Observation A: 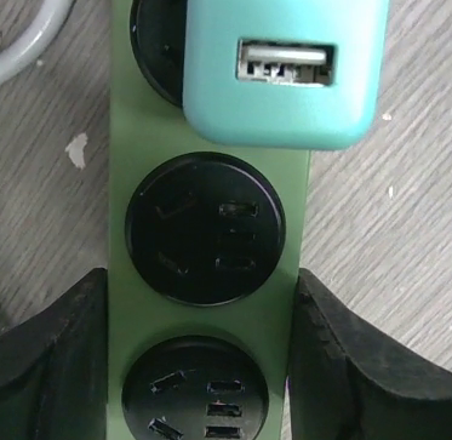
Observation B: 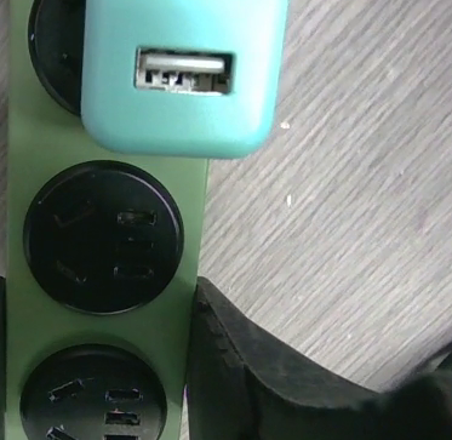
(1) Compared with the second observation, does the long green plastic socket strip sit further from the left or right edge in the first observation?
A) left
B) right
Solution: A)
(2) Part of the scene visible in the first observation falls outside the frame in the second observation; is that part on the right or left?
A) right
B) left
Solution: B)
